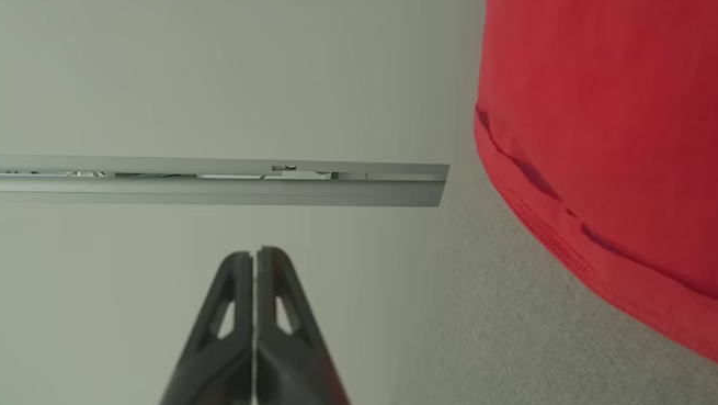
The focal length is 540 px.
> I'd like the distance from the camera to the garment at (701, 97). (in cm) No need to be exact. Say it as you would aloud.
Fifteen centimetres
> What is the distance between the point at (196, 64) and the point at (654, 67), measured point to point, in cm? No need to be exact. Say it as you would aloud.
Sixty-one centimetres
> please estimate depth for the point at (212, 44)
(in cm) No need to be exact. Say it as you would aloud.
Sixty-six centimetres
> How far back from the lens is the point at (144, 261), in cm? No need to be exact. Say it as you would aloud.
Eighty-four centimetres
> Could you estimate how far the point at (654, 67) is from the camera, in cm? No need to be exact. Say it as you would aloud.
Sixteen centimetres
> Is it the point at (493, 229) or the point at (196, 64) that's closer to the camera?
The point at (493, 229)
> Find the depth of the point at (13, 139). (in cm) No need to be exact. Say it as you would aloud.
Sixty-nine centimetres
